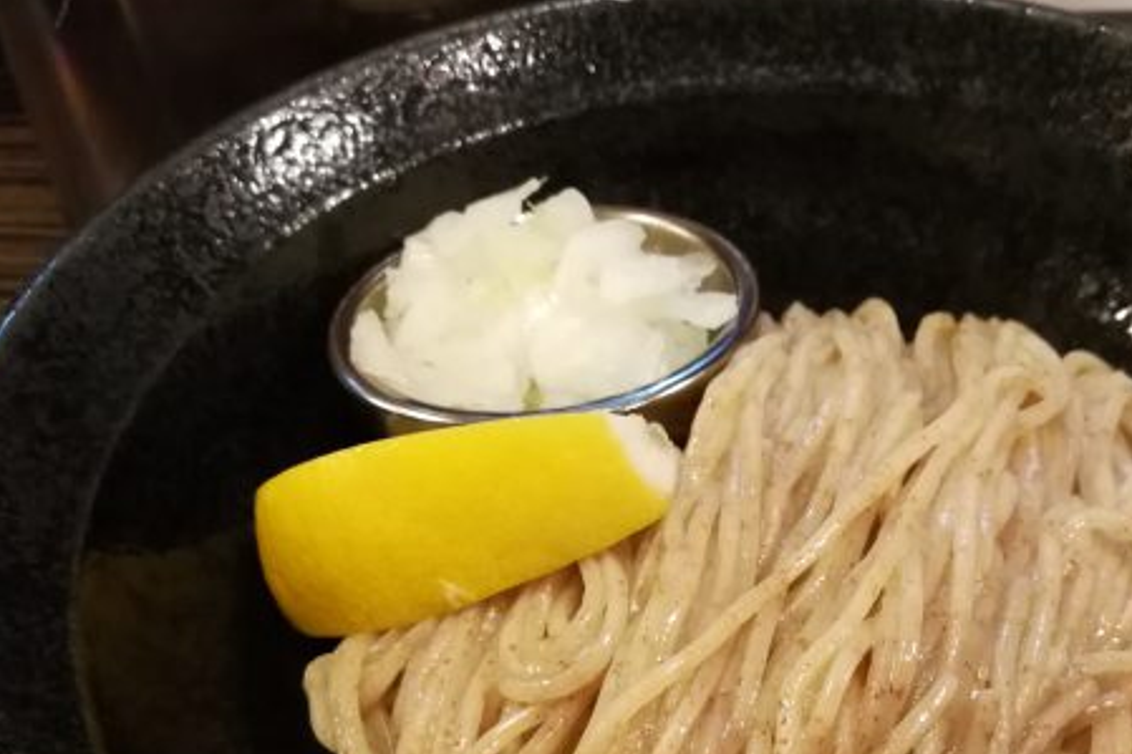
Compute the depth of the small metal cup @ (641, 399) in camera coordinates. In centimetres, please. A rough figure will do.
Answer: 34
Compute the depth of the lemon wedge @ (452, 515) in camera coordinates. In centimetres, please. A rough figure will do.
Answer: 31
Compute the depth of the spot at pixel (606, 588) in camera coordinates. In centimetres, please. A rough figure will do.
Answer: 32
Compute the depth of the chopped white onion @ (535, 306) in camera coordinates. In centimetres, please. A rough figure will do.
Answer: 35
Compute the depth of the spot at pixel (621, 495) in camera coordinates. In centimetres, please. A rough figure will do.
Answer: 31
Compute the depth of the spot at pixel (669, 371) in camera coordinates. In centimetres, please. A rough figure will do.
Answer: 34
